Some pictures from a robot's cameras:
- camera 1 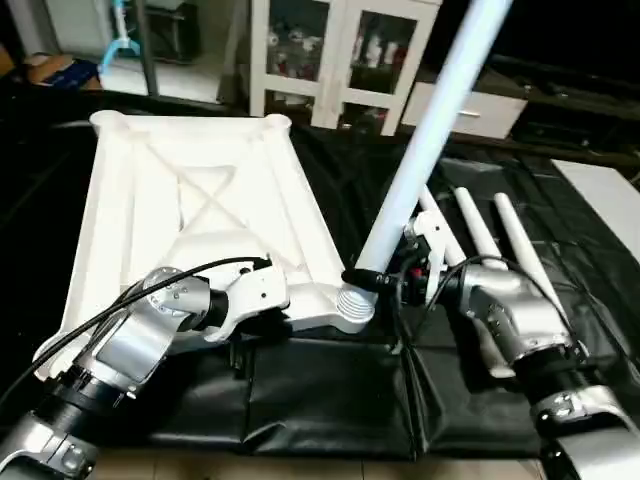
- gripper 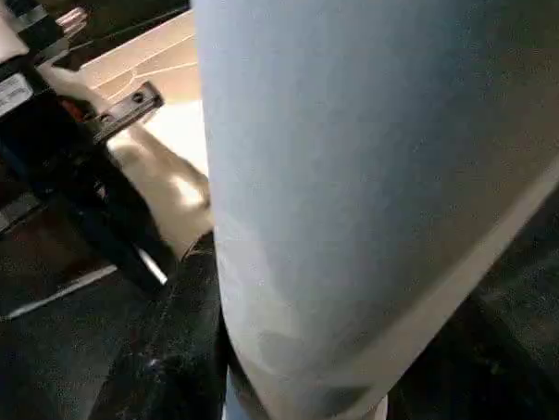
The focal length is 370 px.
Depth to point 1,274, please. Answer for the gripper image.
21.4 cm from the camera.
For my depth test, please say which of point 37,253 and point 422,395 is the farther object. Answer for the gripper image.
I think point 37,253.
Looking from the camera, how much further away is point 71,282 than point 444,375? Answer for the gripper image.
13.5 cm.
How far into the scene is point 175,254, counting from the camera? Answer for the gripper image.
It's 20.5 cm away.
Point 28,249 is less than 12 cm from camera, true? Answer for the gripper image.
No
